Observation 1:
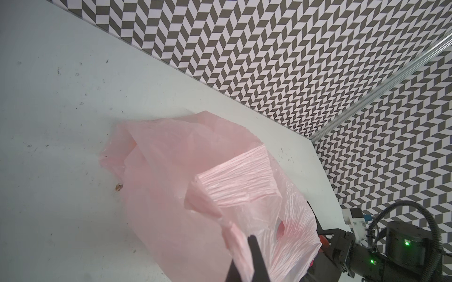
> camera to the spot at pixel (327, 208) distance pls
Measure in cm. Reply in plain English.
Measured from the camera, the spot at pixel (327, 208) is 61.9 centimeters away.
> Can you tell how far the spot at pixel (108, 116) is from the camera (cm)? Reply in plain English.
The spot at pixel (108, 116) sits 29.3 centimeters from the camera.
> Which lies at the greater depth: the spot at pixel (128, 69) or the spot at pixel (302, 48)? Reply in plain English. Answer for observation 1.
Given the spot at pixel (128, 69) and the spot at pixel (302, 48), the farther one from the lens is the spot at pixel (302, 48).
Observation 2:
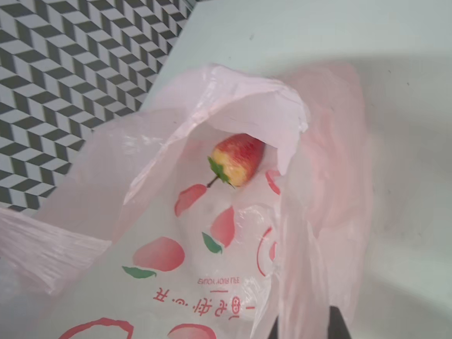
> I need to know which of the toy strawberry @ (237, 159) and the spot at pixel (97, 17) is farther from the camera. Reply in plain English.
Comparing the spot at pixel (97, 17) and the toy strawberry @ (237, 159), the more distant object is the spot at pixel (97, 17).
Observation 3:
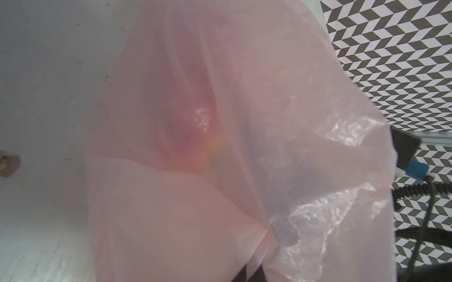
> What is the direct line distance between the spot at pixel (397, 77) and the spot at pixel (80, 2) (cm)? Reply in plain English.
Between the spot at pixel (397, 77) and the spot at pixel (80, 2), the distance is 62.3 centimeters.
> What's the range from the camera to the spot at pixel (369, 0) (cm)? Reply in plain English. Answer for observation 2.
From where the picture was taken, the spot at pixel (369, 0) is about 30.2 centimeters away.
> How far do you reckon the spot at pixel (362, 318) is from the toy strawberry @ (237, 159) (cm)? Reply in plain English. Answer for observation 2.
distance from the spot at pixel (362, 318) to the toy strawberry @ (237, 159) is roughly 18.4 centimeters
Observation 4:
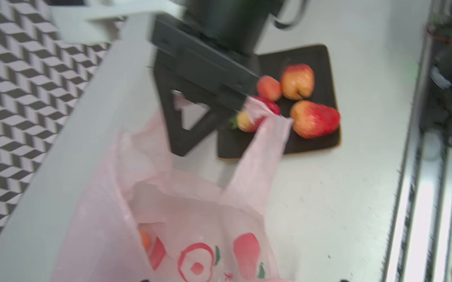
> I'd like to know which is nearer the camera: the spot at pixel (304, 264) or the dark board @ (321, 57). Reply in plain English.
Of the spot at pixel (304, 264) and the dark board @ (321, 57), the shallower in depth is the spot at pixel (304, 264).
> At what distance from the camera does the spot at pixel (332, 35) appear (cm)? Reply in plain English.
The distance from the camera to the spot at pixel (332, 35) comes out to 42.5 centimeters.
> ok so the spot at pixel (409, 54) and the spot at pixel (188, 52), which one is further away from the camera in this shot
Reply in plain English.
In this photo, of the spot at pixel (409, 54) and the spot at pixel (188, 52), the more distant one is the spot at pixel (409, 54).
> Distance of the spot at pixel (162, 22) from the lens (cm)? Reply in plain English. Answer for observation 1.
The camera sees the spot at pixel (162, 22) at a depth of 41.1 centimeters.
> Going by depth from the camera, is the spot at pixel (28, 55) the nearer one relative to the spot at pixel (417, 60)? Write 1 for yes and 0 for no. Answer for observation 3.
1
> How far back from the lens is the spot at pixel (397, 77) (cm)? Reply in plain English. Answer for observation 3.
Seen from the camera, the spot at pixel (397, 77) lies at a depth of 44.8 centimeters.
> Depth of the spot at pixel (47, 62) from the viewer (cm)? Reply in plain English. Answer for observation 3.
From where the picture was taken, the spot at pixel (47, 62) is about 10.4 centimeters away.
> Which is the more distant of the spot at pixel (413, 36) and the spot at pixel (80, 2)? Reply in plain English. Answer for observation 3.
Comparing the spot at pixel (80, 2) and the spot at pixel (413, 36), the more distant object is the spot at pixel (413, 36).
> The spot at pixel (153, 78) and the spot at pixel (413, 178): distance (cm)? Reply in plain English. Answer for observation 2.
The segment joining the spot at pixel (153, 78) and the spot at pixel (413, 178) has a length of 60.0 centimeters.
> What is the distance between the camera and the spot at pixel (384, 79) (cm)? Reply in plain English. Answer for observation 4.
Relative to the camera, the spot at pixel (384, 79) sits at a depth of 35.6 centimeters.
